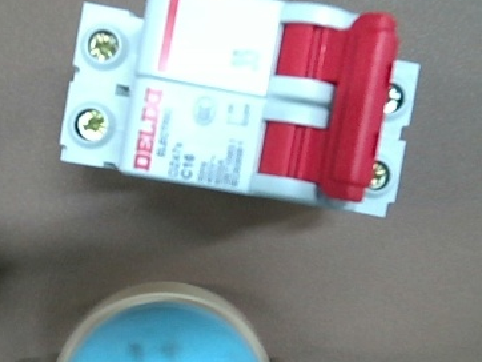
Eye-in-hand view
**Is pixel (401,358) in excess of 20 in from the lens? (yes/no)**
No.

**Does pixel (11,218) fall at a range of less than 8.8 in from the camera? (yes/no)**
Yes.

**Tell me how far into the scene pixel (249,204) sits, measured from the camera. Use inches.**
6.2

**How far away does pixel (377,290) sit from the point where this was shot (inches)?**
6.4

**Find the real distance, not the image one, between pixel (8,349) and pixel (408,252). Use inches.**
4.9

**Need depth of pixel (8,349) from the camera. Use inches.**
5.8

